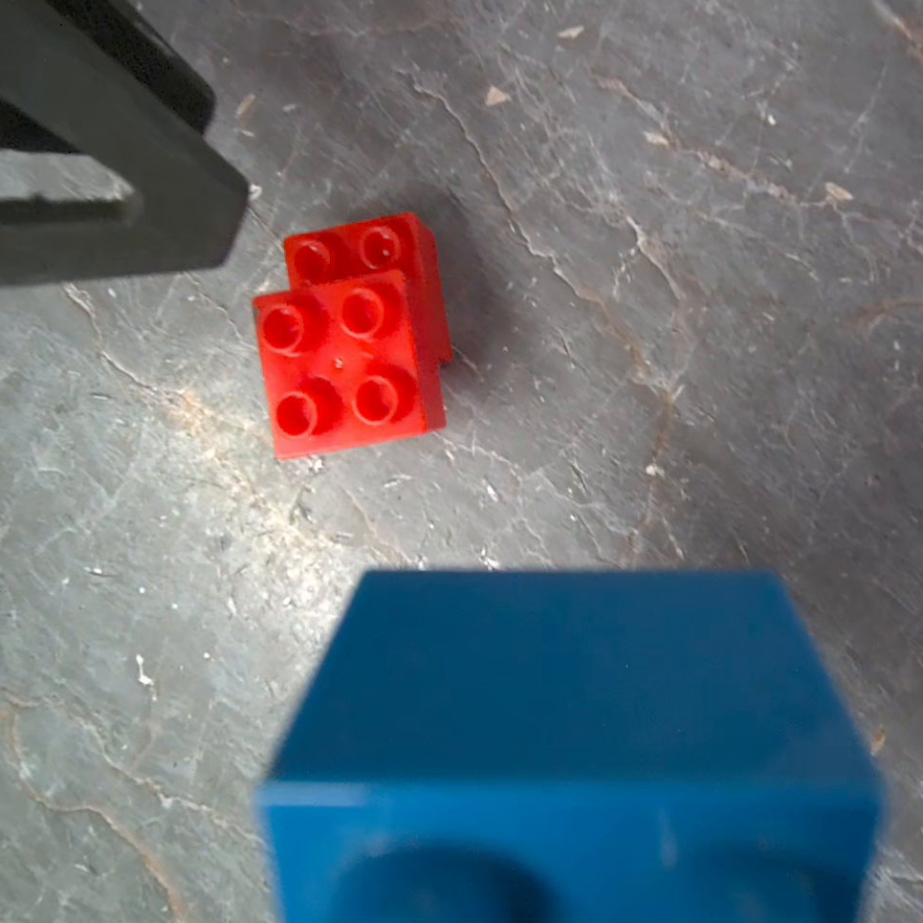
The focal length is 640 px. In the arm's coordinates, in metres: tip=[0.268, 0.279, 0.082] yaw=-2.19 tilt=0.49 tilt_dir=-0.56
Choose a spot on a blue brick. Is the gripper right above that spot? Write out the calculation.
Blue brick: pixel (683, 793)
Where the gripper would land: (569, 633)
Error right in the image ≈ 0.011 m
Error up in the image ≈ 0.021 m, after correcting for the viewing angle (in raw pixels, the point is below the landing spot)
Image right, in the arm's axes = (cos(yaw), sin(yaw)) = (cos(-2.19), sin(-2.19)) = (-0.580, -0.814)
Image up, in the arm's axes = (-sin(yaw), cos(yaw)) = (0.814, -0.580)
Move = error right × image right + error up × image up = 0.011 × (-0.580, -0.814) + 0.021 × (0.814, -0.580) = (0.011, -0.021) m
Goal = tip + move = (0.268, 0.279) + (0.011, -0.021) = (0.279, 0.258) m
Length of the move = √(0.011² + (-0.021)²) = 0.024 m
Lined up (within 0.02 m)? 0.024 ≥ 0.02, so no
